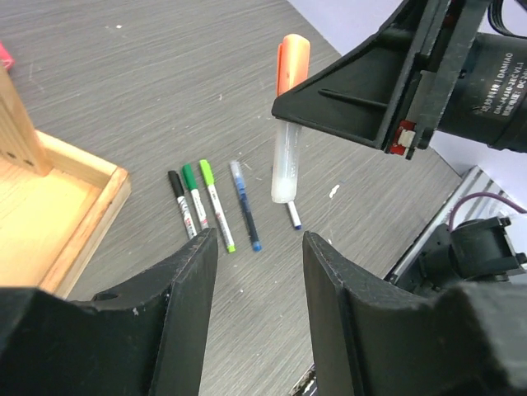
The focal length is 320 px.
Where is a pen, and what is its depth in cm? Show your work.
Position in the image: (203, 164)
Endpoints: (203, 159), (231, 252)
Size in pixels = sqrt((231 - 203)^2 + (252 - 159)^2) = 97 px
Real size: about 14.1 cm
Distance from the camera = focal length * real size / size in pixels = 320 * 14.1 / 97 = 46.5 cm
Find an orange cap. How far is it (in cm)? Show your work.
Position in the image: (293, 49)
Endpoints: (292, 86), (294, 34)
Size in pixels = sqrt((294 - 292)^2 + (86 - 34)^2) = 52 px
Real size: about 3.5 cm
Distance from the camera = focal length * real size / size in pixels = 320 * 3.5 / 52 = 21.5 cm
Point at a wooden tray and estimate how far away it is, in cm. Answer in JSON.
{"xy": [62, 195], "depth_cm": 39.0}
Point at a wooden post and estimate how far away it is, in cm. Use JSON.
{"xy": [20, 146], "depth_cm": 34.0}
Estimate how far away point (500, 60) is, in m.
0.163
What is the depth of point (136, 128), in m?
0.469
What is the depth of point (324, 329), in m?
0.094
